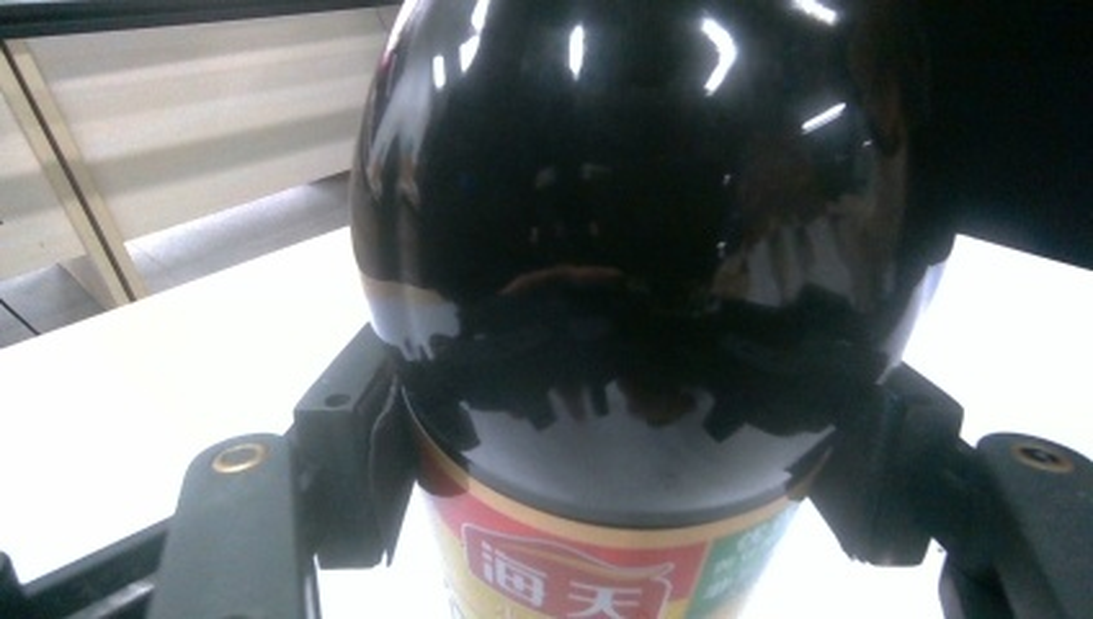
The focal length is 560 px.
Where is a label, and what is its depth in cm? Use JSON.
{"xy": [537, 563], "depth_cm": 7.3}
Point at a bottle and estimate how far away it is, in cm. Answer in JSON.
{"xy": [650, 246], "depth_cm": 4.7}
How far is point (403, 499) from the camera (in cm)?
8.5
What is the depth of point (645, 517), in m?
0.064
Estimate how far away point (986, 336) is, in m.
0.300
